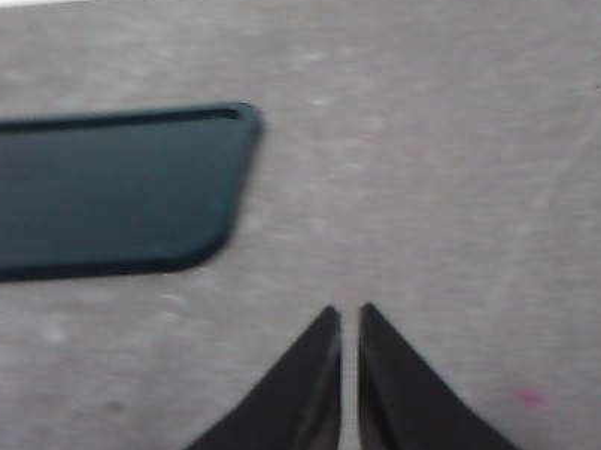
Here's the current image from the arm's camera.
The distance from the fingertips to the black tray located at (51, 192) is 32.6 cm.
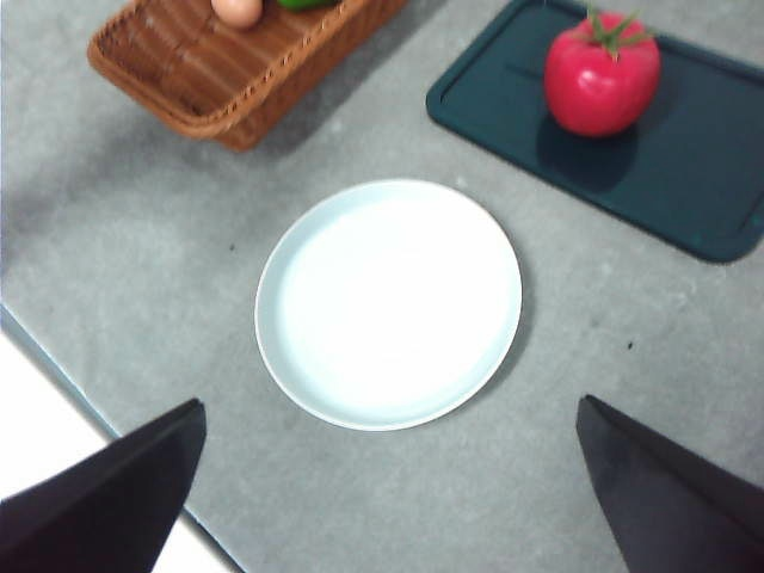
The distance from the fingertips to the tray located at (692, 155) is 36.3 cm.
